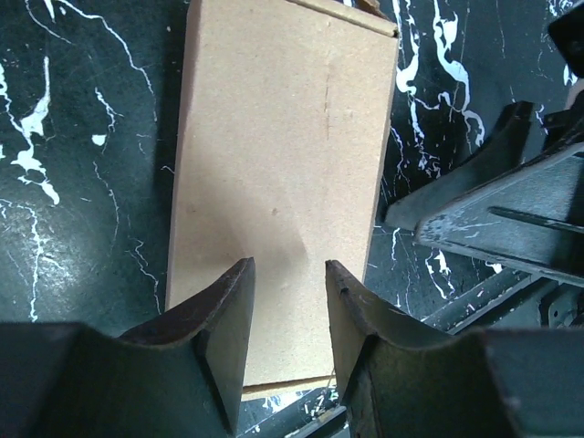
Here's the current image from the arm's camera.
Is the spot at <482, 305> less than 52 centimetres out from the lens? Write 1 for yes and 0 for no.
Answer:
1
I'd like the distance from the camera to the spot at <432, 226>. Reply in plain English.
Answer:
About 17.1 centimetres.
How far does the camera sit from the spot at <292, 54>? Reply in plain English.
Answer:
I'd say 14.5 centimetres.
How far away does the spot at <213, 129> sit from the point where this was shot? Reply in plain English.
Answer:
I'd say 13.9 centimetres.
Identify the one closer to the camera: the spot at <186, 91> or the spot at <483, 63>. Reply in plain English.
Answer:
The spot at <186, 91> sits closer.
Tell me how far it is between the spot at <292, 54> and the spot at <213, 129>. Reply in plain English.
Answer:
They're about 4.5 centimetres apart.
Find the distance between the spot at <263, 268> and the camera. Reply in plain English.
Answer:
About 15.9 centimetres.
